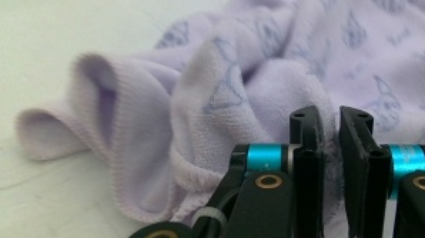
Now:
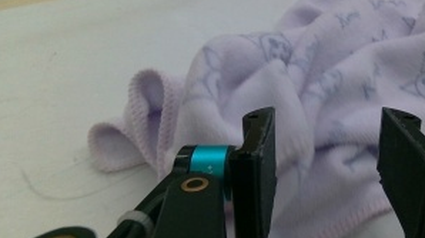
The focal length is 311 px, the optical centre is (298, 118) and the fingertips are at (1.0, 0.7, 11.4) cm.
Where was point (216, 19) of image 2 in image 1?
[161, 0]
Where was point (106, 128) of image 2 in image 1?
[37, 115]
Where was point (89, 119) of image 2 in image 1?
[13, 104]
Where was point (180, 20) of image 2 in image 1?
[123, 0]
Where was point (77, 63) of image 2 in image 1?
[1, 45]
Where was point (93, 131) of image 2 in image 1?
[22, 118]
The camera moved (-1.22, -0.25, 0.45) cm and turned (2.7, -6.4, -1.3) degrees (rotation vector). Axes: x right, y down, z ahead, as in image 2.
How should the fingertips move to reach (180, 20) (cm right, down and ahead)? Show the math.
In image 1: (123, 0)
Lens distortion: small
Corrected for the turn = (123, 0) rotated by (-2.7, 6.4, 1.3) degrees = (171, 19)
Parallax in x = 171 - 180 = -9 px, too small to triangulate
Estimated depth ≈ 28.4 cm
Right of the camera = (x - centre x) * depth / focal length = (180 - 298) * 28.4 / 311 = -10.8 cm
Down from the camera = (y - centre y) * depth / focal length = (20 - 118) * 28.4 / 311 = -8.9 cm
Offset = (right, down, depth) - fingertips = (-10.8, -8.9, 28.4) - (1.0, 0.7, 11.4) = (-11.8, -9.6, 17.0) cm
If I closed now, would that point be between the fingertips? no
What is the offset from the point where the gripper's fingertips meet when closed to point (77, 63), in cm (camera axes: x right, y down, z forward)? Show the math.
In image 1: (1, 45)
Lens distortion: small
Corrected for the turn = (1, 45) rotated by (-2.7, 6.4, 1.3) degrees = (65, 61)
Parallax in x = 65 - 77 = -12 px
Pixels from centre = 65 - 298 = -233 px
Depth = (focal length * move right - pixels from centre * move ahead) / parallax = (311 * (-1.22) - (-233) * 0.45) / (-12) = (-379.42 - (-104.85)) / (-12) = -274.57 / (-12) = 22.9 cm
Right of the camera ≈ -16.5 cm
Down from the camera ≈ -4.1 cm
Offset = (right, down, depth) - fingertips = (-16.5, -4.1, 22.9) - (1.0, 0.7, 11.4) = (-17.5, -4.8, 11.5) cm
If I closed now, would that point be between the fingertips? no
